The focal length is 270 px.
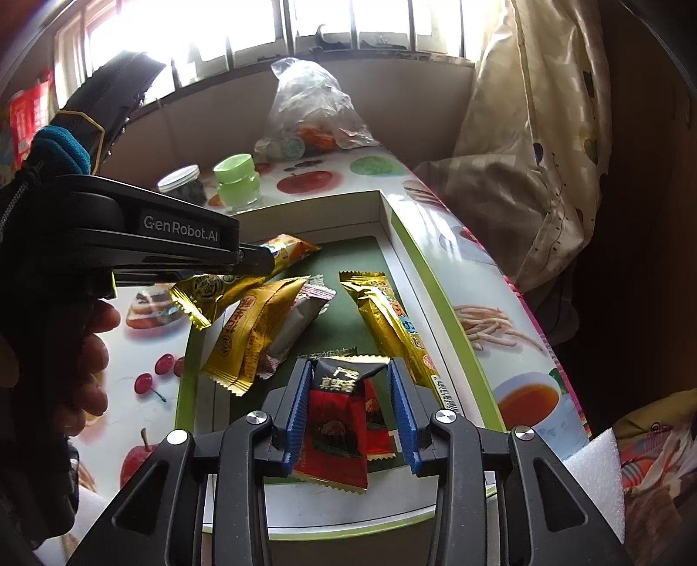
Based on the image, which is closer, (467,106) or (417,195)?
(417,195)

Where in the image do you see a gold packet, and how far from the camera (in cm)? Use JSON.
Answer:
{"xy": [252, 335], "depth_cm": 13.2}

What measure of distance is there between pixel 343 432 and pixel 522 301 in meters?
0.167

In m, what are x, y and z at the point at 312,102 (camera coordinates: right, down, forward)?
(-0.059, -0.327, 0.363)

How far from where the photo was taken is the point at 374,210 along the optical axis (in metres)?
0.248

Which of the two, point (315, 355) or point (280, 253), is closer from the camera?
point (315, 355)

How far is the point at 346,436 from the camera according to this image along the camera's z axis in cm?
9.8

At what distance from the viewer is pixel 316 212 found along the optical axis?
240 mm

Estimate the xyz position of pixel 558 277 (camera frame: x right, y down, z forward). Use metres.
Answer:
(0.493, -0.045, 0.484)

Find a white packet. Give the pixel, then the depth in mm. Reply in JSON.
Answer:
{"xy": [296, 322], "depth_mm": 154}

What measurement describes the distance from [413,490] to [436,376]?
0.061m

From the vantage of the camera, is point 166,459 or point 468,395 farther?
point 468,395

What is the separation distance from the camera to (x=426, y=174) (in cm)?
57.0

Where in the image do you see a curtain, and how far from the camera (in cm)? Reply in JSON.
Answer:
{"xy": [536, 130], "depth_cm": 33.4}

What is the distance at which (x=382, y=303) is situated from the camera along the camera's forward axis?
157 mm

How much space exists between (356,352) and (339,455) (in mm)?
73

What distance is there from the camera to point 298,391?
0.094 meters

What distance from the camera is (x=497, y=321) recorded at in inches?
6.47

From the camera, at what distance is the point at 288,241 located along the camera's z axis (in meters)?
0.203

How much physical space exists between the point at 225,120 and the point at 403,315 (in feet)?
1.985

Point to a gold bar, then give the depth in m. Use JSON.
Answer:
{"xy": [392, 322], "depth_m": 0.147}
